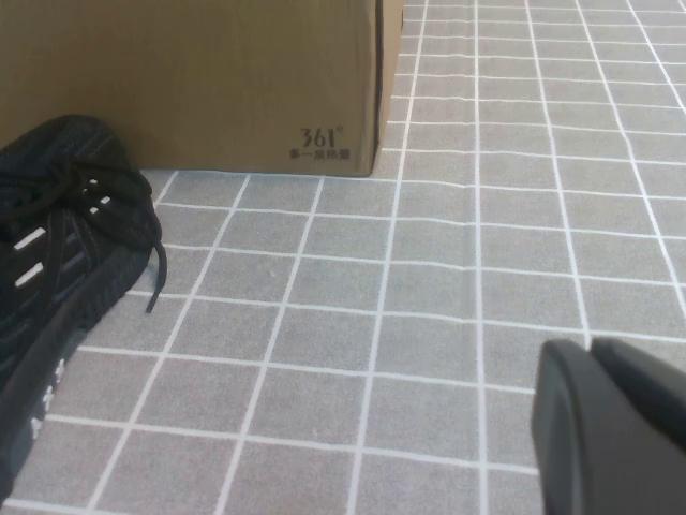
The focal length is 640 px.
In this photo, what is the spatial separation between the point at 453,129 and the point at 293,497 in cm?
29.3

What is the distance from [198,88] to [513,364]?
23.2 cm

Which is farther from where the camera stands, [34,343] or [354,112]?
[354,112]

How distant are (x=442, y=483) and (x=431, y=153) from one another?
0.790 ft

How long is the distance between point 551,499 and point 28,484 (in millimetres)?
214

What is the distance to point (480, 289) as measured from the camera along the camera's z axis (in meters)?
0.325

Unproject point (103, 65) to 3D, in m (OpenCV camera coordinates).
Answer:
(-0.131, -0.113, 0.371)

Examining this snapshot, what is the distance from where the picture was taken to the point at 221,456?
0.256 metres

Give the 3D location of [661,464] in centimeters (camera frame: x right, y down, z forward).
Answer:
(3.7, 2.2, 7.3)

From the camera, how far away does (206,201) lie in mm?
393

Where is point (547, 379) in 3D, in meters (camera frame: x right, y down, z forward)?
(0.037, 0.020, 0.114)

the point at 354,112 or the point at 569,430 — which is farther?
the point at 354,112

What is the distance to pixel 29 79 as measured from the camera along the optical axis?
38.2cm

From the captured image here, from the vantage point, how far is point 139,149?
0.407 meters

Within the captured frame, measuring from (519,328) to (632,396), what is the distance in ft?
0.712

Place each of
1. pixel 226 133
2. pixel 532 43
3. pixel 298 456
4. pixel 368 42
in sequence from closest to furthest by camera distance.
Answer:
pixel 298 456 < pixel 368 42 < pixel 226 133 < pixel 532 43

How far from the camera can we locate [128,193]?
34.1 cm

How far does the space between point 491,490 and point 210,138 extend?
0.261 m

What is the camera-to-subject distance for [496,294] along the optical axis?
0.322 m

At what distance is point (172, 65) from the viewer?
0.366 m

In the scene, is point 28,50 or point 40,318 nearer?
point 40,318

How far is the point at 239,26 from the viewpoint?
346mm

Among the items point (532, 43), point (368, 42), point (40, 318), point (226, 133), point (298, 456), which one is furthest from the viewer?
point (532, 43)
